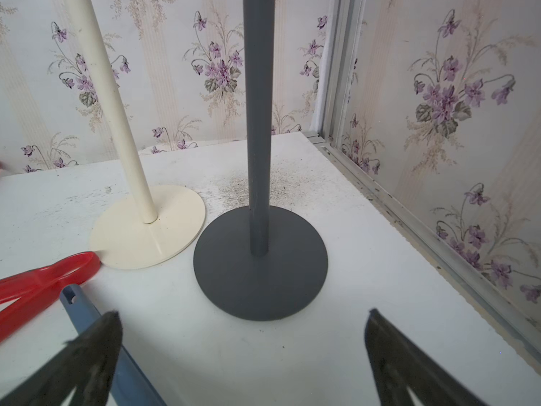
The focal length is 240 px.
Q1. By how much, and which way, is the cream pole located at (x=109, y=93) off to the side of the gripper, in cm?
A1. 12.2 cm to the left or so.

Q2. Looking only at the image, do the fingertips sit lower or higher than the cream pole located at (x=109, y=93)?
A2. The fingertips are lower in the image.

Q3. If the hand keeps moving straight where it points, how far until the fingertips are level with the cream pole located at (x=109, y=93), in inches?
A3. Something like 6.9 in.

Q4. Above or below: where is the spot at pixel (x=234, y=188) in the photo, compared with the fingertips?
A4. The spot at pixel (x=234, y=188) appears above the fingertips in the photo.

